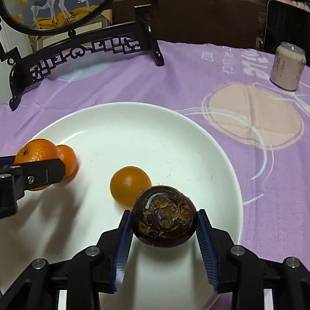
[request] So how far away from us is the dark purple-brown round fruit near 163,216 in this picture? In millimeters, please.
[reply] 105 millimeters
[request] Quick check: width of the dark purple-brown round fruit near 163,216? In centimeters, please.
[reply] 3.9 centimeters
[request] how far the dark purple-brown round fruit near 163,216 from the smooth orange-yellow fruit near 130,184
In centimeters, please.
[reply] 5.3 centimeters
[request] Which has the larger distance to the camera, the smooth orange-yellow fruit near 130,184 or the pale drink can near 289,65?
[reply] the pale drink can
